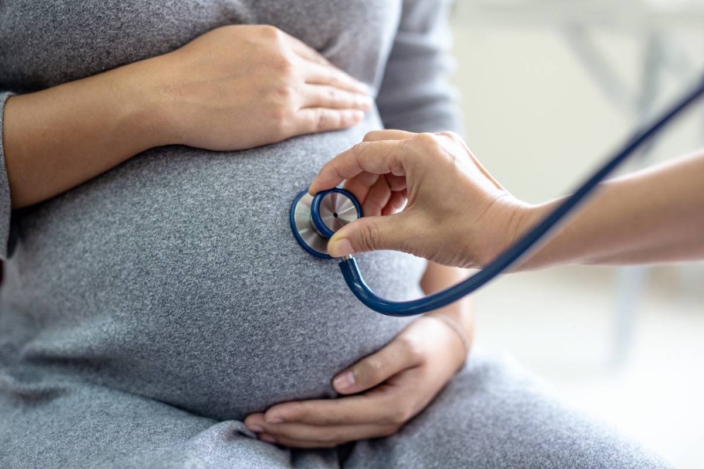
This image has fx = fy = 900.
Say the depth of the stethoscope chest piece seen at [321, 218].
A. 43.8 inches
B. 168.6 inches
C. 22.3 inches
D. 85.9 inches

C

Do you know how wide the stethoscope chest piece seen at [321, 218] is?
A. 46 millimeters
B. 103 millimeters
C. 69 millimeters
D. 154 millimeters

A

